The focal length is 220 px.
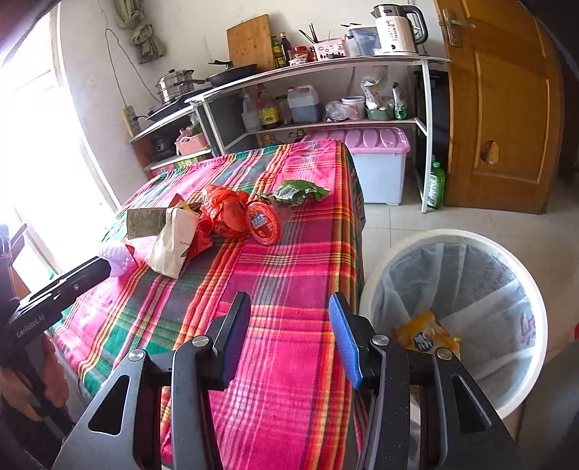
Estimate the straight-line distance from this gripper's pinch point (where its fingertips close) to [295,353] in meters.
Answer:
0.045

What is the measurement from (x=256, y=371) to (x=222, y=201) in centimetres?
17.9

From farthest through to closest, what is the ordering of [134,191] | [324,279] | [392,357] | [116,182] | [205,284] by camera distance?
[134,191] > [116,182] > [205,284] > [324,279] > [392,357]

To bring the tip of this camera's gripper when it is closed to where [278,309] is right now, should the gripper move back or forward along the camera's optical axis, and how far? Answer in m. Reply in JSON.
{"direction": "forward", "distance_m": 0.046}

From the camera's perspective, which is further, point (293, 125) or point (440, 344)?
point (293, 125)

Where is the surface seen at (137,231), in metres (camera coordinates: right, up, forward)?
(-0.208, 0.017, 0.257)

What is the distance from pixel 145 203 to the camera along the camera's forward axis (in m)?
0.464

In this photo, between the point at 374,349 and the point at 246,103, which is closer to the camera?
the point at 374,349

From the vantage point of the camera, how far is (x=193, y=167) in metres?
0.553

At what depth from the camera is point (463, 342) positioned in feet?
0.791

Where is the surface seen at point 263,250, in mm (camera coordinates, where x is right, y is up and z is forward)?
(-26, -8, 236)

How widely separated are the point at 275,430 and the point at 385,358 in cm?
9.7

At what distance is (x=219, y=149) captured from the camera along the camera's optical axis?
1.076 m

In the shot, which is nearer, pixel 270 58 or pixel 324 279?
pixel 324 279

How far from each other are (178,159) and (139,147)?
1.356 ft

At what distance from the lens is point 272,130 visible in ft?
3.848

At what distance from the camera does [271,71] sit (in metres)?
0.694

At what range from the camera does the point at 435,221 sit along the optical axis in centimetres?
88.8

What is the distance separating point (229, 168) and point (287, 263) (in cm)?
33.7

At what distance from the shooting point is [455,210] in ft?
2.941

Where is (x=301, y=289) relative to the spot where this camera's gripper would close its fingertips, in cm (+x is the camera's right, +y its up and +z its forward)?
(1.1, -0.3, 5.7)

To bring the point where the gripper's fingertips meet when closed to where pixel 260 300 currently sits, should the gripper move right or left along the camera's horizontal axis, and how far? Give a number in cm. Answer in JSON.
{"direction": "left", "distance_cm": 2.5}

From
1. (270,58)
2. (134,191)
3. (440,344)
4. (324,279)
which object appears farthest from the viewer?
(134,191)

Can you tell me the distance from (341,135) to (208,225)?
1.005 metres

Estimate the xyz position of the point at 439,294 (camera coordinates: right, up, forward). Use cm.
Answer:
(23.7, -7.9, 28.5)

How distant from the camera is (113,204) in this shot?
3.936 ft

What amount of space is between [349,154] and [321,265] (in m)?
0.346
